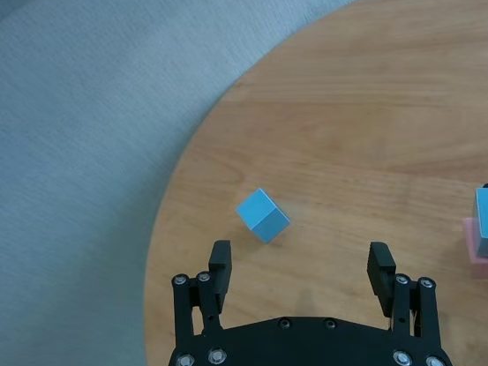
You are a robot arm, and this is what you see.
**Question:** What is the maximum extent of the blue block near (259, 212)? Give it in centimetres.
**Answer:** 4.3 cm

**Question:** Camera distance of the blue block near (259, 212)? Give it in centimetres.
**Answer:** 29.6 cm

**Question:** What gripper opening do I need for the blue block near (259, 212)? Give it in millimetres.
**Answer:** 30 mm

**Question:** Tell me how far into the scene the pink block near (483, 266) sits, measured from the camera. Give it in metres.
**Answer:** 0.211 m

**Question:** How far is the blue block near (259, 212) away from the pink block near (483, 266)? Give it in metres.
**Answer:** 0.167 m

